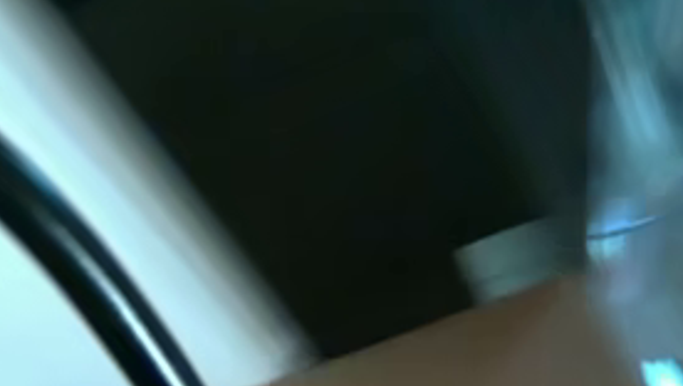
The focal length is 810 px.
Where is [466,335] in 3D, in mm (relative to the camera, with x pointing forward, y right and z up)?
(1018, 152, -176)

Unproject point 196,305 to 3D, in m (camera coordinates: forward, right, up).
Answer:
(0.877, -0.160, -0.123)

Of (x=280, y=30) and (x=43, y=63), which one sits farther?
(x=280, y=30)

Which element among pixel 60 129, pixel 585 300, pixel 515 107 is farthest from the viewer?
pixel 515 107

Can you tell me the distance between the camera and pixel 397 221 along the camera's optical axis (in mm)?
1079

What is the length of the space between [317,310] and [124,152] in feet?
1.548

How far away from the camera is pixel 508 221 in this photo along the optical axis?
1.067 metres

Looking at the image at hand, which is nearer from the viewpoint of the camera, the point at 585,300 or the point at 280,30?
the point at 585,300

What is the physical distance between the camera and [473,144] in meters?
1.086

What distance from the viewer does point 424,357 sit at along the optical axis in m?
1.020

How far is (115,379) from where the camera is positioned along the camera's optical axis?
95.6 cm

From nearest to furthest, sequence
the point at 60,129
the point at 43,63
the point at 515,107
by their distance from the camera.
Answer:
the point at 43,63 < the point at 60,129 < the point at 515,107

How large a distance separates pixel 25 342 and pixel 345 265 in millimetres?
419

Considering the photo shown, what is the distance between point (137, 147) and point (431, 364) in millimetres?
516

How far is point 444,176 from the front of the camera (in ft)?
3.545

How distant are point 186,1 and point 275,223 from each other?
0.338 metres

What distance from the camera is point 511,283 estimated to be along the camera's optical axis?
1.038m

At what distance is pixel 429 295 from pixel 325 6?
1.419 feet

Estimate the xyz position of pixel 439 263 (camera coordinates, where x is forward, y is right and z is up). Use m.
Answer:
(1.068, 0.125, -0.091)

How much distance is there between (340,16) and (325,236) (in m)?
0.317

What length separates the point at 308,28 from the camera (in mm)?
1153

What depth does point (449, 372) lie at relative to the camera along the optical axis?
3.287 feet
